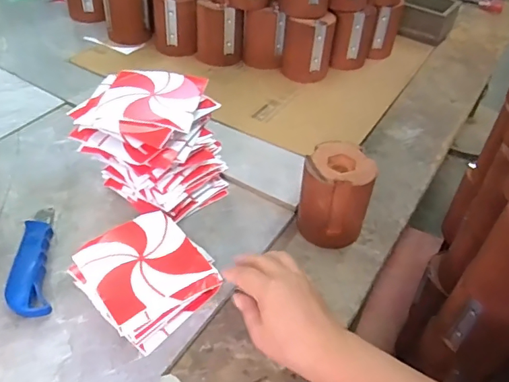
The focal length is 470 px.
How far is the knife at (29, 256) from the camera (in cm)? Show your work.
Opposite edges: (38, 210), (35, 317)
True size parallel to the image plane ≈ 11.1 cm
Apparent size = √((38 − 35)² + (317 − 210)²) = 107 px
Distance from the camera = focal length × true size / apparent size = 470 × 11.1 / 107 = 48.8 cm
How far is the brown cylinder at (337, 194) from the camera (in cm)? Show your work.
Opposite edges: (337, 141), (337, 248)
True size parallel to the image plane ≈ 12.4 cm
Apparent size = 248 − 141 = 107 px
Distance from the camera = focal length × true size / apparent size = 470 × 12.4 / 107 = 54.5 cm
